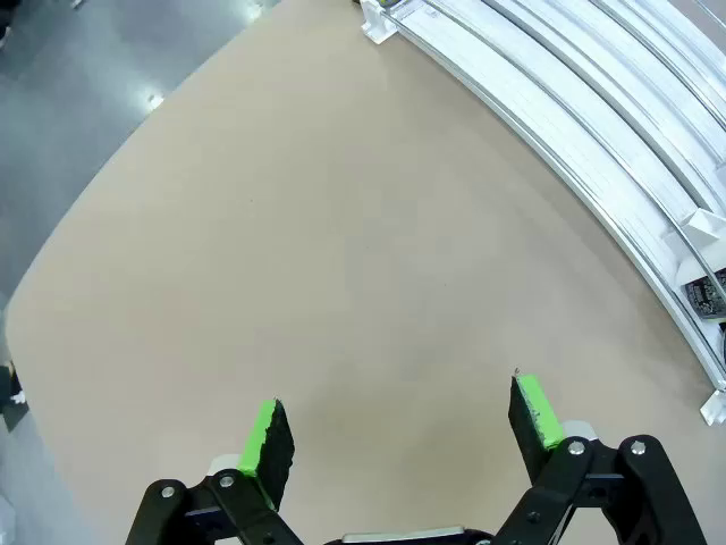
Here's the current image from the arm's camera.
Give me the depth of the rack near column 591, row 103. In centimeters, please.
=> 22.9
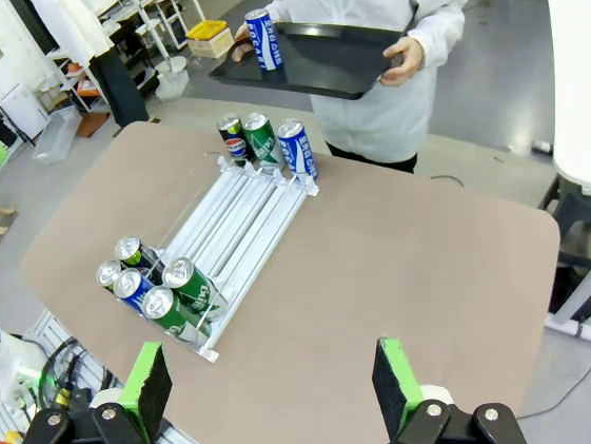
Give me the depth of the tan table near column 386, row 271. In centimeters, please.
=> 61.1
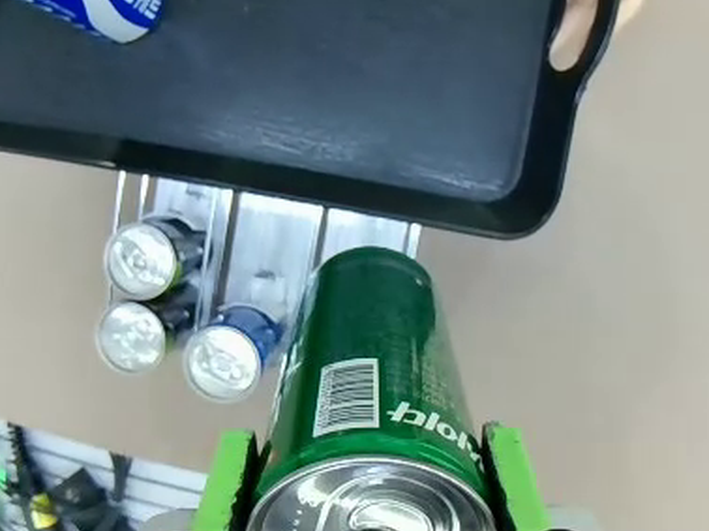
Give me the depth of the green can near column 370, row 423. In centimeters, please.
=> 13.2
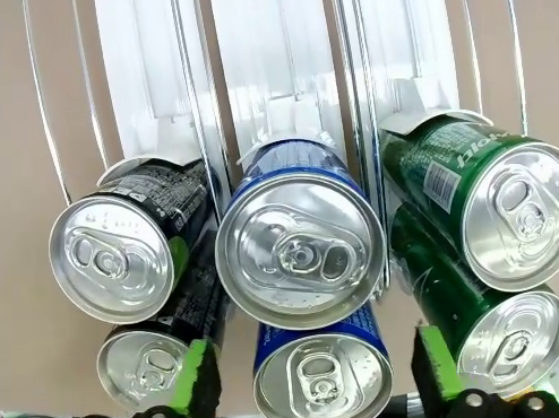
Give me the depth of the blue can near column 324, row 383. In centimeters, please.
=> 13.6
